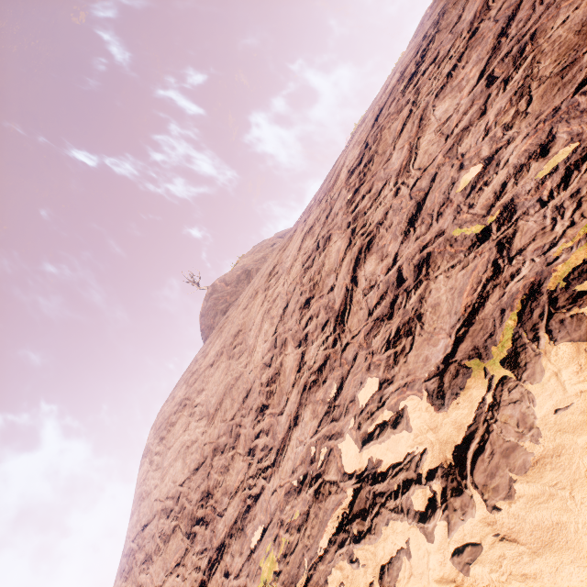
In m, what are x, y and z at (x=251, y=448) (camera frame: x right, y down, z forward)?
(-1.04, 3.86, 7.29)

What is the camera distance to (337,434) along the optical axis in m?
4.20

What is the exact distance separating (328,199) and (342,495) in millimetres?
7867

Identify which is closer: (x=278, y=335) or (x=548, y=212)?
(x=548, y=212)

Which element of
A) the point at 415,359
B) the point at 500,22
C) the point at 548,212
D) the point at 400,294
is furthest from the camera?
the point at 500,22

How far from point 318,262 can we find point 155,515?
33.0 ft

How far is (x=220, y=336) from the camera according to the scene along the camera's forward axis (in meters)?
14.1

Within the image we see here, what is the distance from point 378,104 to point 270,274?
668 cm

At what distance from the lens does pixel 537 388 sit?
5.95 ft

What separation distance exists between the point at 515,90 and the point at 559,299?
308 centimetres

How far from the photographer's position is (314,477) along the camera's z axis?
4250mm

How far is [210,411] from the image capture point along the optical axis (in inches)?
423

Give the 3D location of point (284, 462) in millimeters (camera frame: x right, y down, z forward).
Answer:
(-166, 3218, 5582)

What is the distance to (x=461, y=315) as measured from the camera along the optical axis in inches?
115

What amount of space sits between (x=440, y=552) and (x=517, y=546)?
1.83 feet

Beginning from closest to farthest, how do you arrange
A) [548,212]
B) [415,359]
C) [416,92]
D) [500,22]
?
[548,212], [415,359], [500,22], [416,92]

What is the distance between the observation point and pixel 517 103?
344cm

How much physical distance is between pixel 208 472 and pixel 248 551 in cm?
391

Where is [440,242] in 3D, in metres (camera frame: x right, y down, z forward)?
(1.89, -0.65, 3.76)

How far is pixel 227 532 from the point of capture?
6445 mm

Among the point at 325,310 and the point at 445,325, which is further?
the point at 325,310

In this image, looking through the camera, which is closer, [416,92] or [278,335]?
[416,92]

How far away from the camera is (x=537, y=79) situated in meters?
3.29
